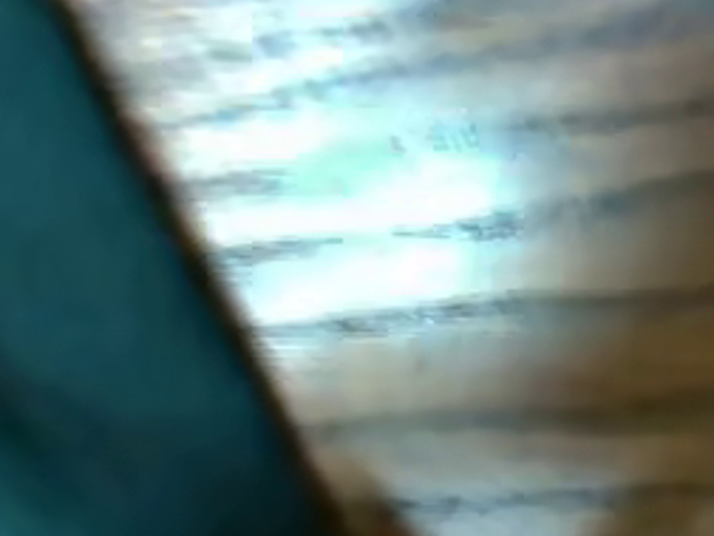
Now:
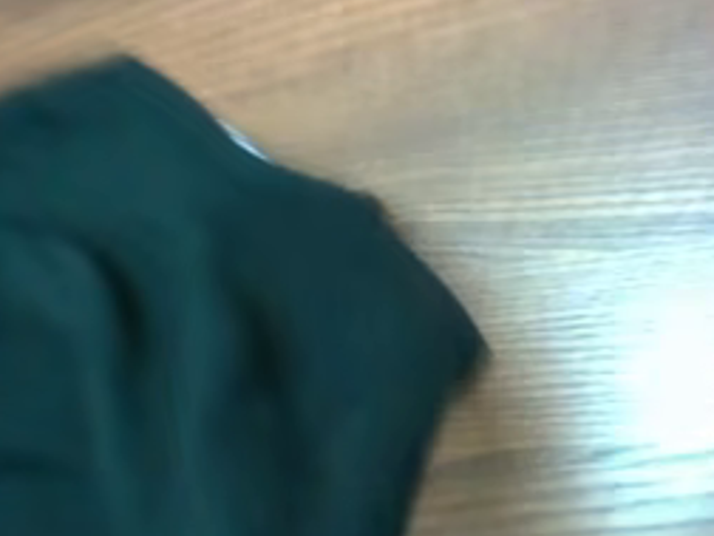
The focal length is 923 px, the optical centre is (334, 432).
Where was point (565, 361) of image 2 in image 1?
out of view
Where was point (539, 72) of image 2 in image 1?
out of view
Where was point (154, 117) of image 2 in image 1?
out of view
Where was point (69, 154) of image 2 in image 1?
out of view
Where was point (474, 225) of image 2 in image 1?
out of view
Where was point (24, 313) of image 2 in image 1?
out of view
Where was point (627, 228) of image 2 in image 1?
out of view
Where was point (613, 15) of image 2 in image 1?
out of view
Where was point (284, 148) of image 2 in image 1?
out of view
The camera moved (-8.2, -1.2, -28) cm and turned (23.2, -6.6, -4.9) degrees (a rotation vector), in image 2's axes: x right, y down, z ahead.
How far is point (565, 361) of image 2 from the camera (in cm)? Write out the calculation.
Match in image 1: out of view, so can't triangulate
Depth ≈ 38.0 cm
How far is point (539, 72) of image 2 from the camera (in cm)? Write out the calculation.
Match in image 1: out of view, so can't triangulate
Depth ≈ 39.2 cm
